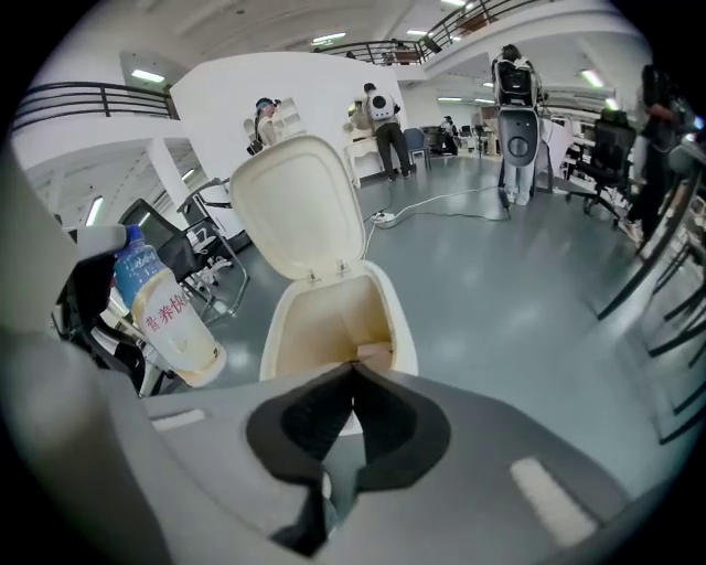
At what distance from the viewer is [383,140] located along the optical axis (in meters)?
2.217

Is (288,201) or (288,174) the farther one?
(288,201)

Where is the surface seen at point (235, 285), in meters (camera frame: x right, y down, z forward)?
(-1.125, 0.021, 1.383)

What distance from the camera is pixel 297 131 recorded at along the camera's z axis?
214.2 cm

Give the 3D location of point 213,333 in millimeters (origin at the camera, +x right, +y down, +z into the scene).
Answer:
(-1013, 365, 961)

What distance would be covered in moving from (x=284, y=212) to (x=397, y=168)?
3496 mm

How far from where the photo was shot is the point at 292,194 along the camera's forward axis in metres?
0.232

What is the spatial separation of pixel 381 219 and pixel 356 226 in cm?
122.7

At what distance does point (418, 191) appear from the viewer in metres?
1.781

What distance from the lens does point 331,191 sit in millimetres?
236

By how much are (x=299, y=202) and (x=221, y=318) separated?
1307mm

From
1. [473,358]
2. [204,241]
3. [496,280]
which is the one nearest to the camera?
[473,358]

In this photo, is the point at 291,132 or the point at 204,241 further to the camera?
the point at 291,132

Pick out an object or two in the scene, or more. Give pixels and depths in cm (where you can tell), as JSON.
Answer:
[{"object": "bottle", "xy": [161, 309]}, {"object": "open bin", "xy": [292, 330], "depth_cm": 32.1}]

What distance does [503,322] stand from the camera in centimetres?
50.4

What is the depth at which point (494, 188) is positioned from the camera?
141.3 centimetres

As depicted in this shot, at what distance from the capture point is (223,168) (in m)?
2.142

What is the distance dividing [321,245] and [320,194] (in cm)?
9.4
